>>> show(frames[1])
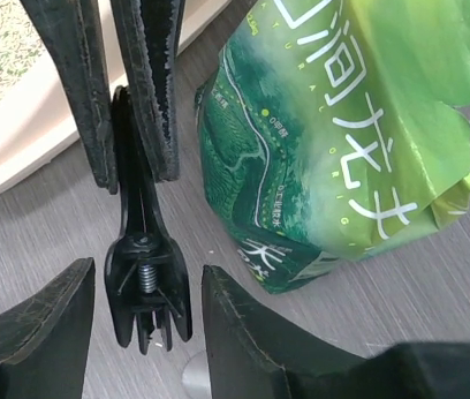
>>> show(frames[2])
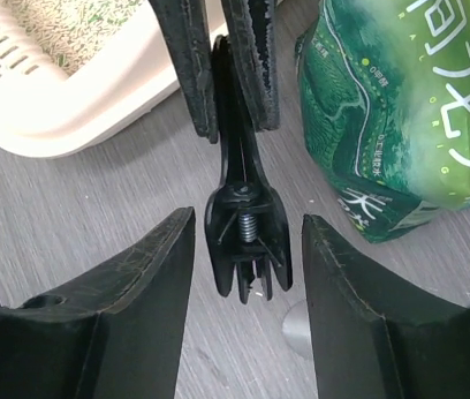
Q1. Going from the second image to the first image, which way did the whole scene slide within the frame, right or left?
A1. Left.

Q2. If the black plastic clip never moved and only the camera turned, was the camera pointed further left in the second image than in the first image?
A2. Yes.

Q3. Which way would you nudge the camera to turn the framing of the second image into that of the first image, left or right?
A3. Right.

